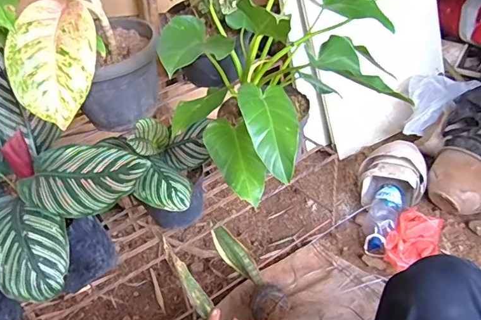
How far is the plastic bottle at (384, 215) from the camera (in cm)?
120.5
